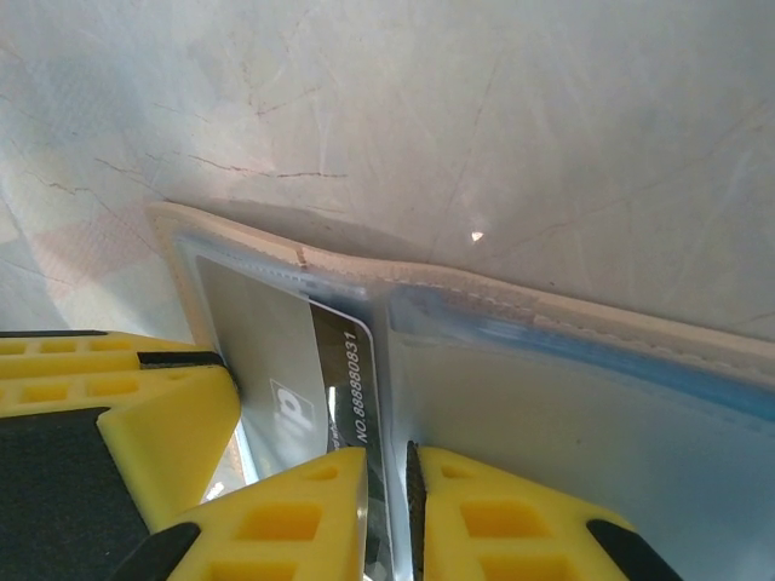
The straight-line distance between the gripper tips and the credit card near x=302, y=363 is 28 millimetres.
